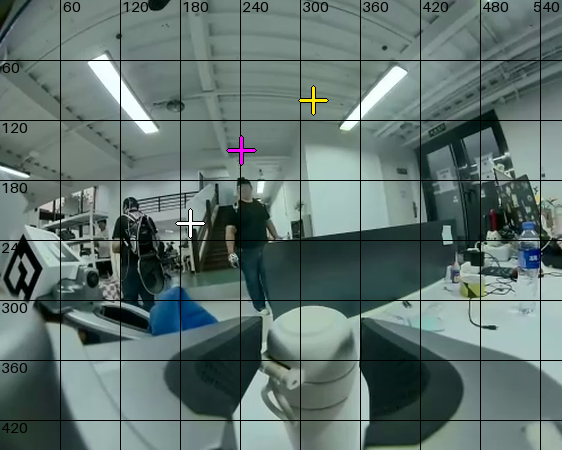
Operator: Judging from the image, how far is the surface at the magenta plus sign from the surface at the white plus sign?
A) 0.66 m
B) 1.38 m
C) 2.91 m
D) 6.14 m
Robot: C) 2.91 m
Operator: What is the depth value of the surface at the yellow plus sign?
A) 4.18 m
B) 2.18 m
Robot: B) 2.18 m
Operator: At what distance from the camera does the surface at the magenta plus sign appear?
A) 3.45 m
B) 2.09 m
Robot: A) 3.45 m
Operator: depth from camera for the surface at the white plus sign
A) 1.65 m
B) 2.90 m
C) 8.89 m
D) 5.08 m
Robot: D) 5.08 m
